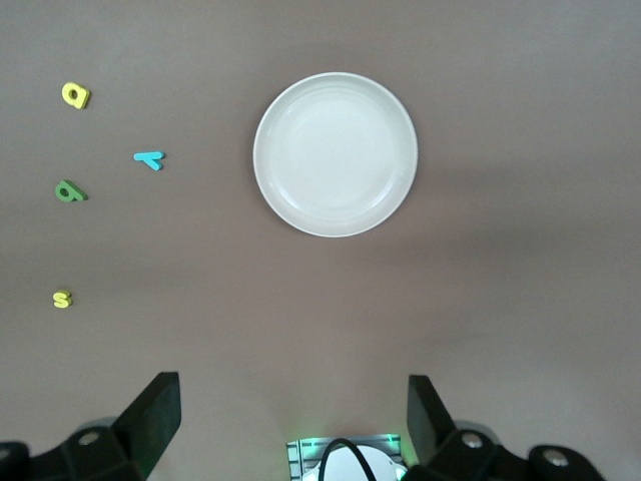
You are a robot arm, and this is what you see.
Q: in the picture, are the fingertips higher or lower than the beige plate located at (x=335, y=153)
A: lower
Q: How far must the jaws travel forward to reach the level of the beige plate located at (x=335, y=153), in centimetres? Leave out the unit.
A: 34.1
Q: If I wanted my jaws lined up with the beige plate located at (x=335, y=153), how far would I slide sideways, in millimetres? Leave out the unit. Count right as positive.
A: 29
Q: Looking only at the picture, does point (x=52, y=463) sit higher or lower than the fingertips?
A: lower
